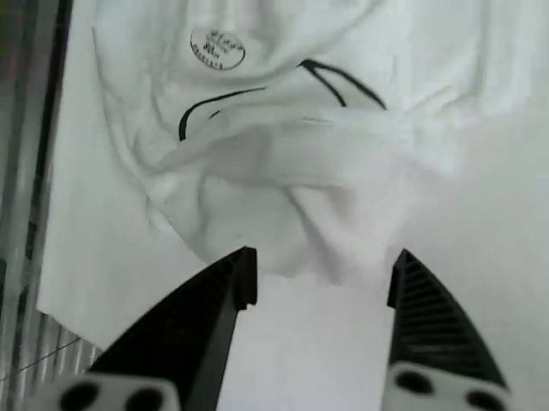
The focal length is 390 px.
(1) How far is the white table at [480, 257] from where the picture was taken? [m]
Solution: Somewhere near 0.169 metres.
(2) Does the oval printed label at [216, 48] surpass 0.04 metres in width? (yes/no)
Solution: No.
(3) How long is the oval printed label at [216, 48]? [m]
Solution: Maybe 0.028 metres.
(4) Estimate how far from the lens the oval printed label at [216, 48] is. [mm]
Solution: I'd estimate 187 millimetres.
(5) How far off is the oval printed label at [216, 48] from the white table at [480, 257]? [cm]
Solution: approx 15.3 centimetres
